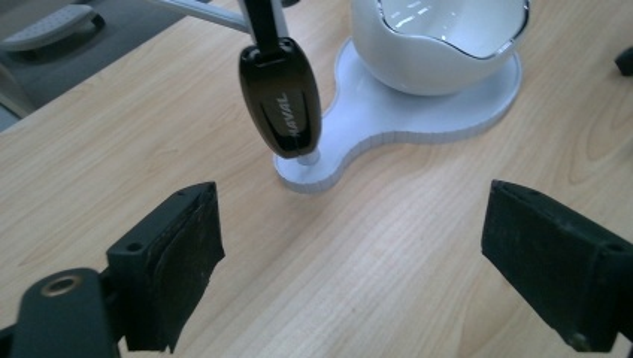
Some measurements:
From the fob at pixel (281,105) to point (454,132) it is 157 mm.
The 3D distance between point (67,151) and point (417,230) comes to 348 mm.
The camera depth at point (350,70) is 315 mm.
The fob at pixel (281,105) has a depth from the camera of 180 mm.
The distance from the camera to point (67,151) comes out to 330 mm.
Point (581,270) has a depth from the camera of 66 mm.
The camera sees point (123,211) at a depth of 282 mm.
